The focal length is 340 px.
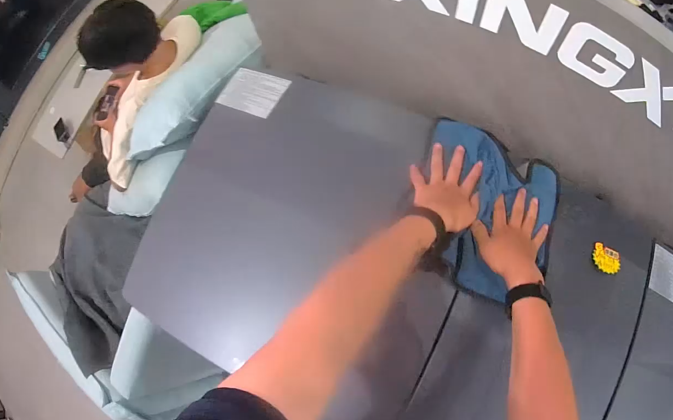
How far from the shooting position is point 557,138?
51.1cm

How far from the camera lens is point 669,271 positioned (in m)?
0.405

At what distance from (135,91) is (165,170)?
10.40 inches

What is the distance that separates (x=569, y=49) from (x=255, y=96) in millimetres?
547

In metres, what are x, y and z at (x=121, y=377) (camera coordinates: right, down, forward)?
(-0.599, 0.433, 0.691)

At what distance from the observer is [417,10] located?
437 mm

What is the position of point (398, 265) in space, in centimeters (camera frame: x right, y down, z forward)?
(6.3, 5.6, 33.5)

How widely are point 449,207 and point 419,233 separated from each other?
0.415ft

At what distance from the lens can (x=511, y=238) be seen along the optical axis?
463mm

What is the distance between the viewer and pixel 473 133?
0.535 metres

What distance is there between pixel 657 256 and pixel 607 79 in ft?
1.234

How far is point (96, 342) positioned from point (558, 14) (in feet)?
4.687

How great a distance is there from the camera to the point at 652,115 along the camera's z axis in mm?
318

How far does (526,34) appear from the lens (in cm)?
36.7

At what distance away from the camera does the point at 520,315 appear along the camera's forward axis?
0.341m

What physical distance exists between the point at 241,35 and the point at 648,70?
0.949 metres

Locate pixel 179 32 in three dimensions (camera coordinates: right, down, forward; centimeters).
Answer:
(-46.7, -53.1, 81.7)

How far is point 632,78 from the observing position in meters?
0.302
